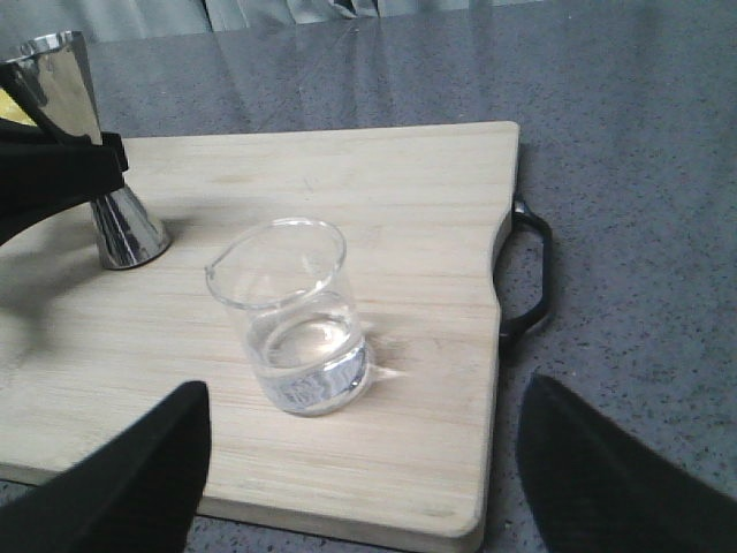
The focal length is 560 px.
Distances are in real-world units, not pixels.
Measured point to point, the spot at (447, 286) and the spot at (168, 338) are 13.0 centimeters apart.
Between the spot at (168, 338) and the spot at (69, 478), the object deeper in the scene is the spot at (168, 338).
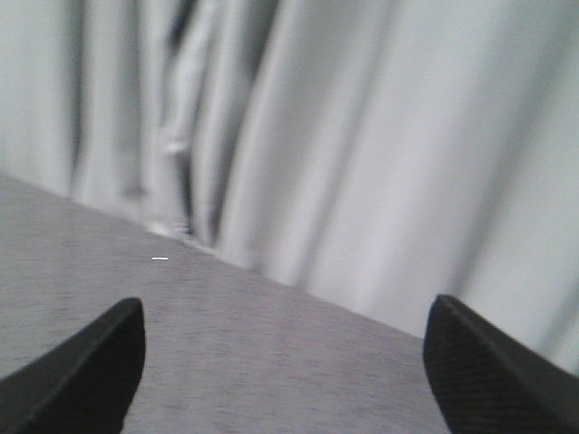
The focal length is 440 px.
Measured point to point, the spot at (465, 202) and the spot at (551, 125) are 10.4 centimeters apart.
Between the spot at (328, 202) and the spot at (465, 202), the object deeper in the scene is the spot at (328, 202).
